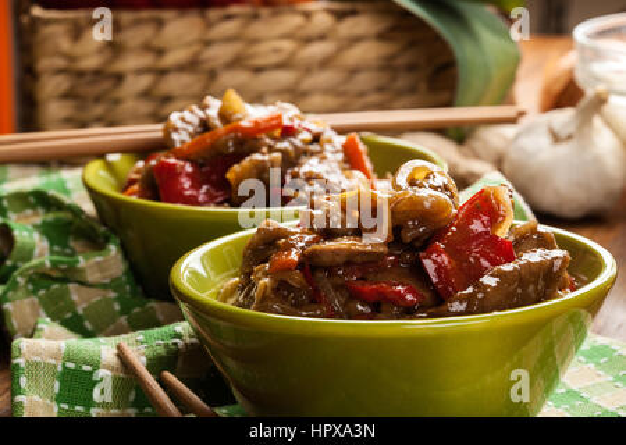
Measure the green ceramic bowl at x=388, y=351 to the stir-fried food at x=401, y=255, straight line. (in cm) approx. 5.4 cm
For this image, is the stir-fried food at x=401, y=255 less than 68 cm away from the camera? yes
Determine the distance from the slice of beef at x=509, y=285 to the wooden chopstick at x=148, y=384. (in cm) approx. 12.8 cm
If I'm looking through this camera, how far away is the green ceramic bowl at x=388, y=351 in cm? approx. 42.0 cm
What distance separates the wooden chopstick at x=148, y=384 from the camera in cm? approx. 48.6 cm
From this vantage point, how far off is the point at x=399, y=340 in cm? approx. 41.9 cm
